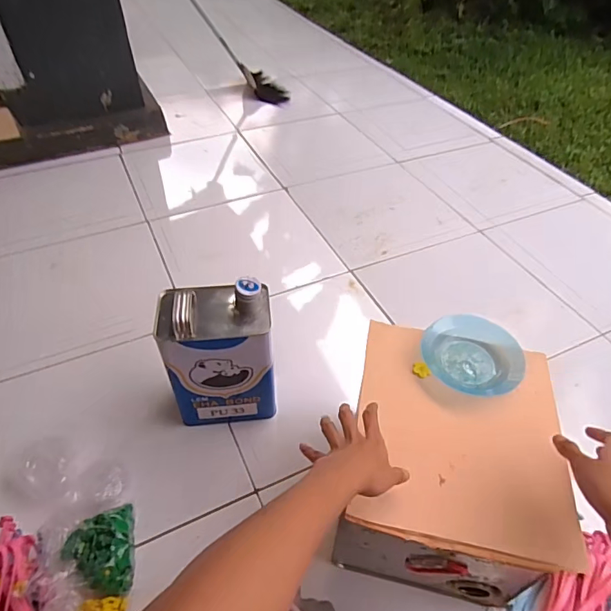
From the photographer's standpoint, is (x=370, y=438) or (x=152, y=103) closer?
(x=370, y=438)

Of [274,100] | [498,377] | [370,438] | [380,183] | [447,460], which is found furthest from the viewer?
[274,100]

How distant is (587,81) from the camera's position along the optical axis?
2275mm

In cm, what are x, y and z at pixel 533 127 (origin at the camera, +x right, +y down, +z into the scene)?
(99.5, -77.6, 198.8)

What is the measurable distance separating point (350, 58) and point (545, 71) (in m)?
1.06

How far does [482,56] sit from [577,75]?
492mm

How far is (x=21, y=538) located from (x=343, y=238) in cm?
87.3

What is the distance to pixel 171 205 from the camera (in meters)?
1.67

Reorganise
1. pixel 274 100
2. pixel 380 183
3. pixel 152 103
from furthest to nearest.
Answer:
pixel 274 100 > pixel 152 103 > pixel 380 183

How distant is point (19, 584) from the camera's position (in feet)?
1.82

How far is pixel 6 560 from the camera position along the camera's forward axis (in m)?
0.56

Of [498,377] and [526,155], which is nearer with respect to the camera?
[498,377]

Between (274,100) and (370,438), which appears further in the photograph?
(274,100)

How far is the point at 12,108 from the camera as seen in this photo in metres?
1.26

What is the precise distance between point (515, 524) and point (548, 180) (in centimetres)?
117.4

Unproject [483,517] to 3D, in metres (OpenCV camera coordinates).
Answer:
(0.184, 0.219, 0.470)

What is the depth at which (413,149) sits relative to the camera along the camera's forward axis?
141.8 cm

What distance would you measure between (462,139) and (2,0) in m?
1.33

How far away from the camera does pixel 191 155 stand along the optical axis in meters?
1.62

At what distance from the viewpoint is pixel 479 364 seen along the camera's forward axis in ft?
1.97

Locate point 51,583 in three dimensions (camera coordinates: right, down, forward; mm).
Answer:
(-320, 351, 575)

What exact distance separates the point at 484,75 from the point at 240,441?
236.4cm

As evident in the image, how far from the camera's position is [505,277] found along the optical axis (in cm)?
104.8
